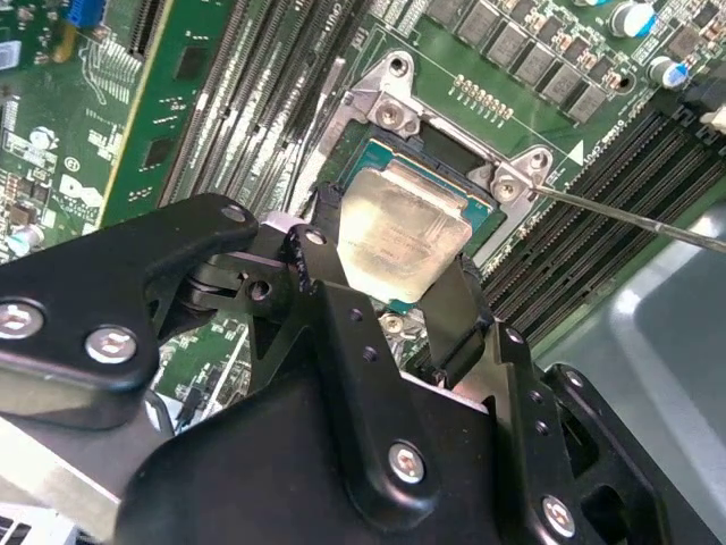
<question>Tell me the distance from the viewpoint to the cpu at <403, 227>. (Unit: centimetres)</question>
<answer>14.3 centimetres</answer>
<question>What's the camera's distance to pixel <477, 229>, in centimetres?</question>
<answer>16.4 centimetres</answer>
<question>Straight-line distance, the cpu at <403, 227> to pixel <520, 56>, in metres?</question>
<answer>0.061 metres</answer>
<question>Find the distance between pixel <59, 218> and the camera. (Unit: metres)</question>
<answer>0.173 metres</answer>
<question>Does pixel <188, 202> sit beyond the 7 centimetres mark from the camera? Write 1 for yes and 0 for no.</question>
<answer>1</answer>
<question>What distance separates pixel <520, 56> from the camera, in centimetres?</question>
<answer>13.1 centimetres</answer>
